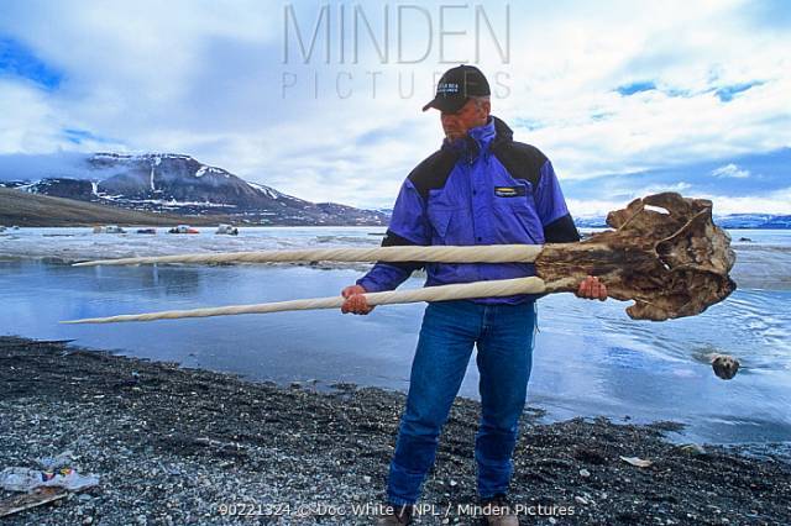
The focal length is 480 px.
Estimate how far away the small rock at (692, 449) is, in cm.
480.9
